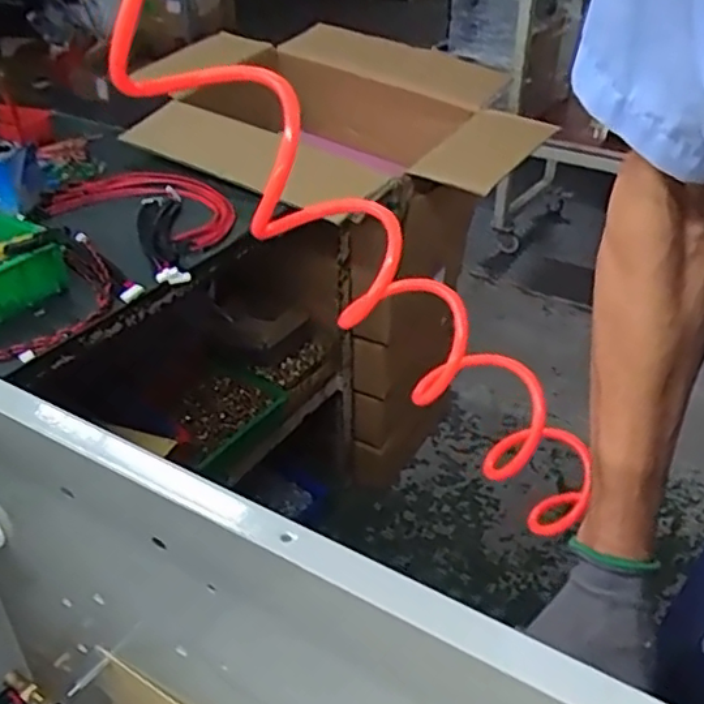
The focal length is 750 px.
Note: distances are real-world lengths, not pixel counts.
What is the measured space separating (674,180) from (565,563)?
123.7cm

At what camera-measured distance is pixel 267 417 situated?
1.334m

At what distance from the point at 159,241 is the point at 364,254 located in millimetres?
432

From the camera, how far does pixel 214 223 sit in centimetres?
113.9

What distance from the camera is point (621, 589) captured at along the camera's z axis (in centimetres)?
48.1

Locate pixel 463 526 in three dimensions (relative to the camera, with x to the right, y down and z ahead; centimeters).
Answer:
(24.2, 37.8, 163.2)

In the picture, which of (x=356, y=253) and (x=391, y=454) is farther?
(x=391, y=454)

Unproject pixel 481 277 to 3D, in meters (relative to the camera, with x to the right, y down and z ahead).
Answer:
(0.438, -0.253, 2.542)

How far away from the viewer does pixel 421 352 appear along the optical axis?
5.150ft

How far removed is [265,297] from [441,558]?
678 millimetres

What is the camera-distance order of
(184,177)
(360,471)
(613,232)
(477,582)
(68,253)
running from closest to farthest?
1. (613,232)
2. (68,253)
3. (184,177)
4. (477,582)
5. (360,471)

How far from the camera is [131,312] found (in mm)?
953

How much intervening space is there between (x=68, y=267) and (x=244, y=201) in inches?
15.68

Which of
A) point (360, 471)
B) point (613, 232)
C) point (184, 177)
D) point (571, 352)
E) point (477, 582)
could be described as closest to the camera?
point (613, 232)

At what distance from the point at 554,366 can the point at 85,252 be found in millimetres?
1530

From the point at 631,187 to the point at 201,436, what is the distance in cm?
92.2

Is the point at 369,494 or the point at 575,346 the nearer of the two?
the point at 369,494

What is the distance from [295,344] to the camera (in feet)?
4.844

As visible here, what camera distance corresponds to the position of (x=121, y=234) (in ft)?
3.629

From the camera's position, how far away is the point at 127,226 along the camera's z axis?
1.130 metres

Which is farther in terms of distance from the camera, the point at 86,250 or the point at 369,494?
the point at 369,494

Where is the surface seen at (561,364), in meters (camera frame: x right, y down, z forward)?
(0.618, 0.037, 2.224)

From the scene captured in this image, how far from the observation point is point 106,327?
922 millimetres
